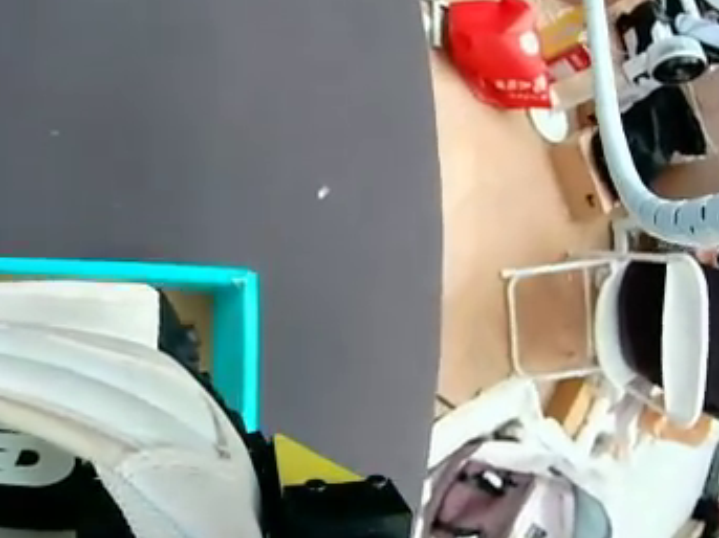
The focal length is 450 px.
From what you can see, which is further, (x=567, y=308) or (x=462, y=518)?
(x=567, y=308)

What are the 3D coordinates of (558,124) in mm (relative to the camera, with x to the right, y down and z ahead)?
(881, -591, 1694)

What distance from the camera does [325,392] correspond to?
1.356 feet

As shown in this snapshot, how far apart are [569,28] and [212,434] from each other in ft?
5.813

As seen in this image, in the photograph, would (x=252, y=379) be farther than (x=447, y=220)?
No

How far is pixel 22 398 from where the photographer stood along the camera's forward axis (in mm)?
56

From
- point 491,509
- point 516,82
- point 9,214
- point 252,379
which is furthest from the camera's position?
point 516,82

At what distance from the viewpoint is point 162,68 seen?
35.1 cm

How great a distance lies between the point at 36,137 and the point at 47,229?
8.7cm

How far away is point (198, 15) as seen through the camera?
0.367m

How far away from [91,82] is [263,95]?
6.45 inches

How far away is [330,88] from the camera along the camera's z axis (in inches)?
16.68

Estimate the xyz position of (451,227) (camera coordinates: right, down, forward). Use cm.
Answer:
(30.3, -13.3, 141.8)

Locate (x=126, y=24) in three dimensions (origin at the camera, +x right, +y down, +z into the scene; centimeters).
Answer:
(-20.8, -24.1, 33.6)

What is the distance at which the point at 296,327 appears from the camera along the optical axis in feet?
1.315

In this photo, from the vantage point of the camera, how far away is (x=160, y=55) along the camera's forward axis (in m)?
0.350

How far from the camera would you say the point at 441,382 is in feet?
4.547

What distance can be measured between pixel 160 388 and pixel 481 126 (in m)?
1.608

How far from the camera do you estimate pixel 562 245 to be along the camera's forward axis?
168.9 cm

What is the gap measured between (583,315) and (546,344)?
27.9 centimetres

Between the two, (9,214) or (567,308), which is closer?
(9,214)

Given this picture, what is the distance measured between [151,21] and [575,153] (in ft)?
5.462

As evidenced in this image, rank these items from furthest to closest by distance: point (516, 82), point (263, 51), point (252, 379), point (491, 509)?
point (516, 82) > point (491, 509) > point (263, 51) > point (252, 379)
